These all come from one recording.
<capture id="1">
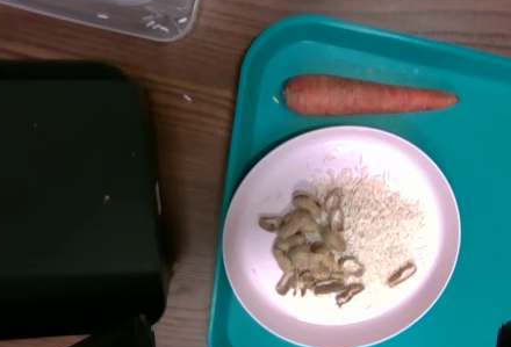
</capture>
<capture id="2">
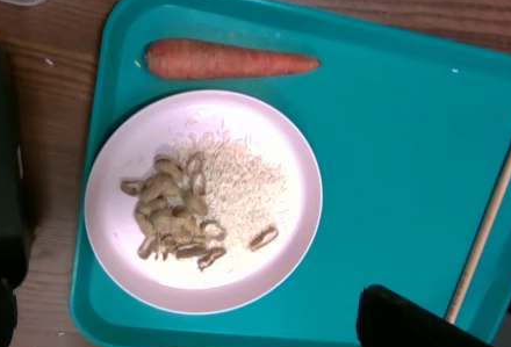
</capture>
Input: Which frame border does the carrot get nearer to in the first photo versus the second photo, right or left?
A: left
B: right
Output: B
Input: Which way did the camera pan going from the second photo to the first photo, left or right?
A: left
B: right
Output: A
